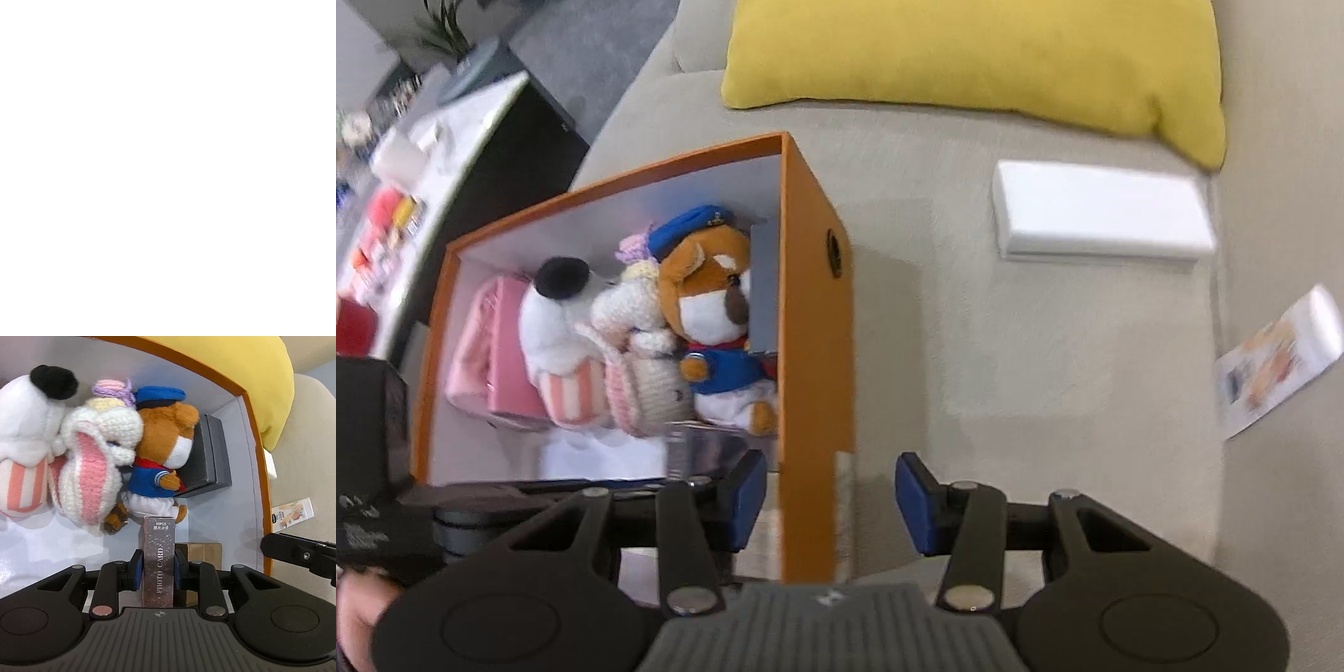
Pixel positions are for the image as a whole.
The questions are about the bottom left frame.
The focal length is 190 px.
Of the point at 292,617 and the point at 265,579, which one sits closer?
the point at 292,617

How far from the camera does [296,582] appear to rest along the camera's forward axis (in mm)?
312

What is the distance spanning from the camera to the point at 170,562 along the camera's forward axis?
128 mm

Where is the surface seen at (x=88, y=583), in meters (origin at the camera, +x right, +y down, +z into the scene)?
(-0.040, 0.040, 0.086)

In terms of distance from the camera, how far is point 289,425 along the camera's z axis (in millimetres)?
404

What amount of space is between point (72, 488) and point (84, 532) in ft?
0.20

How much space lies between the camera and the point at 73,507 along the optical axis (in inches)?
5.27

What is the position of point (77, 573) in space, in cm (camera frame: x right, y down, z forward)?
(-4.5, 3.5, 8.3)

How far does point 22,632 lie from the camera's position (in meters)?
0.04

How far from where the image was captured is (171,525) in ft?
0.43

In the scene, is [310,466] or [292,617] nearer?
[292,617]

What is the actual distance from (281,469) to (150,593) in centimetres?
45.0

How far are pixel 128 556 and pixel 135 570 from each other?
0.322 ft

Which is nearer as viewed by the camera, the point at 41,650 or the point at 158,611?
the point at 41,650

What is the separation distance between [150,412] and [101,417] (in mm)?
49

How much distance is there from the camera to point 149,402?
15.5 centimetres

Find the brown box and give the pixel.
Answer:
[204, 552]

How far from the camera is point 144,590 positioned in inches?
4.85
